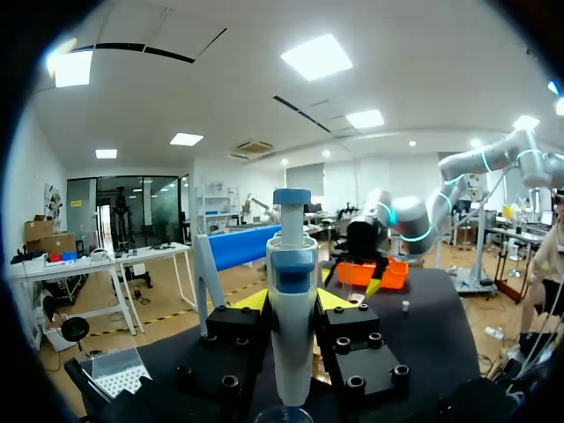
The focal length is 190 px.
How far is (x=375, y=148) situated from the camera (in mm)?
4272

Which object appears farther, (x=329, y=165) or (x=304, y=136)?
(x=329, y=165)

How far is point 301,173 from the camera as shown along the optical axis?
6.419 meters

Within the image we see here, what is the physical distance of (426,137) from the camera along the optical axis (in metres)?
2.986

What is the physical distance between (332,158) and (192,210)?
4.337 m

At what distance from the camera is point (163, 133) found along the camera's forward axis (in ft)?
8.625

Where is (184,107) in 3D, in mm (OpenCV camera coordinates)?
(-1558, -1648, 2042)

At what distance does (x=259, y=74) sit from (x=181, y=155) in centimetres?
348.9

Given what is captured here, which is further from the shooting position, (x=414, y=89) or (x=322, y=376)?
(x=414, y=89)

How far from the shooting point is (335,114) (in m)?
2.756

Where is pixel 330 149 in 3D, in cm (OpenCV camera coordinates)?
(102.7, -184.1, 452.5)

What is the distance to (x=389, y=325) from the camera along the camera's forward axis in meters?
0.388

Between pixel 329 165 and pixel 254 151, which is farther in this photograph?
pixel 329 165

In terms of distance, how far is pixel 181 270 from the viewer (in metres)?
3.029

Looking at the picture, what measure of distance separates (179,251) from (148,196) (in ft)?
14.265

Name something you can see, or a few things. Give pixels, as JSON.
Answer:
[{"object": "pipette", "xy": [292, 264]}]

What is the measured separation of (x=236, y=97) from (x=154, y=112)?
1304 millimetres

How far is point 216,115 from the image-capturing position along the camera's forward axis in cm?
250.8
